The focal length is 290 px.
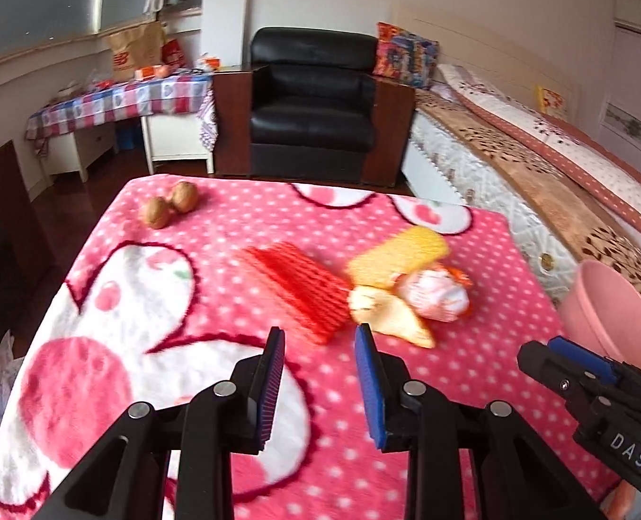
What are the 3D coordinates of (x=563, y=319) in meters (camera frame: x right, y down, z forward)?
(0.305, 0.075, 0.267)

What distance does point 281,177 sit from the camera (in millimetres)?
1378

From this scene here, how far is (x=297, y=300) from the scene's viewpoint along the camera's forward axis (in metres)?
0.206

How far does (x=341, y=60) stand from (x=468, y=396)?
1.764m

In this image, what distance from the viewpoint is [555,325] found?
22.7 cm

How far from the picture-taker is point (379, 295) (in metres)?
0.215

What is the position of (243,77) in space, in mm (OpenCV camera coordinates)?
(-331, -787, 1051)

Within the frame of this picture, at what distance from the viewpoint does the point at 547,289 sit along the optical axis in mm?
502

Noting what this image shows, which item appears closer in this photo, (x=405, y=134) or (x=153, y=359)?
(x=153, y=359)

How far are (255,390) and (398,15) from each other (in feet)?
6.641

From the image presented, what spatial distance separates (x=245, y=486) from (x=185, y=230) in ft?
0.812

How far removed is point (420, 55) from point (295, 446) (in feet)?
6.186

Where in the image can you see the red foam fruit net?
(301, 286)

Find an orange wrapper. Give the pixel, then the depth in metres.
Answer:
(434,290), 0.205 metres

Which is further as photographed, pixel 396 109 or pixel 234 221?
pixel 396 109

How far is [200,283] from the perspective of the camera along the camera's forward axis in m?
0.236

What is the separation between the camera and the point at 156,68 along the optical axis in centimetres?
116.0

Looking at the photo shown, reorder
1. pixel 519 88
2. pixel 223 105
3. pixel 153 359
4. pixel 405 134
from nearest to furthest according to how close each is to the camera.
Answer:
pixel 153 359
pixel 223 105
pixel 405 134
pixel 519 88

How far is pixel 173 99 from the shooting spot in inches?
43.10

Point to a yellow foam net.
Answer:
(398, 255)
